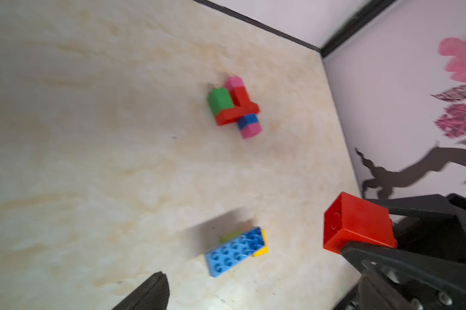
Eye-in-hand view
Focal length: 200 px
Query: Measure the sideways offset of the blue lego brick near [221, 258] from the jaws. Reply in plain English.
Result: 55 mm left or so.
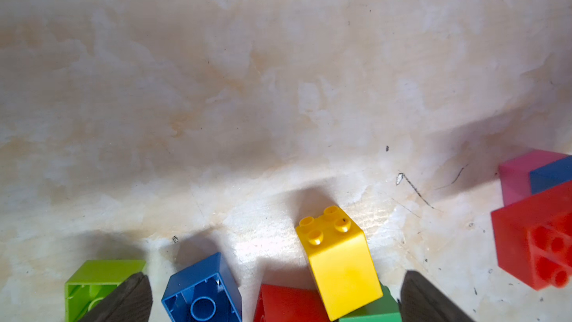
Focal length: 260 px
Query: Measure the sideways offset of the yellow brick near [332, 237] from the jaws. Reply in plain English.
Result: 32 mm right or so.
